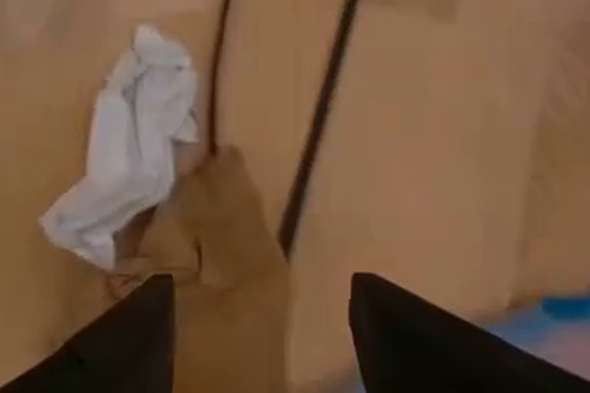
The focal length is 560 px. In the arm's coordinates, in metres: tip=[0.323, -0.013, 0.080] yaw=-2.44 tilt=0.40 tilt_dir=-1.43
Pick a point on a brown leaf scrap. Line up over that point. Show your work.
Brown leaf scrap: pixel (223, 258)
Spot straight below the gripper: (200, 257)
Error right in the picture ≈ 0.008 m
Error up in the picture ≈ 0.000 m
Picture right, in the arm's axes = (cos(yaw), sin(yaw)) = (cos(-2.44), sin(-2.44)) = (-0.764, -0.645)
Picture up, in the arm's axes = (-sin(yaw), cos(yaw)) = (0.645, -0.764)
Move = error right × picture right + error up × picture up = 0.008 × (-0.764, -0.645) + 0.000 × (0.645, -0.764) = (-0.006, -0.005) m
New position = tip + move = (0.323, -0.013) + (-0.006, -0.005) = (0.317, -0.018) m
Distance to move = √((-0.006)² + (-0.005)²) = 0.008 m
Lined up before moving (within 0.02 m)? 0.008 < 0.02, so yes
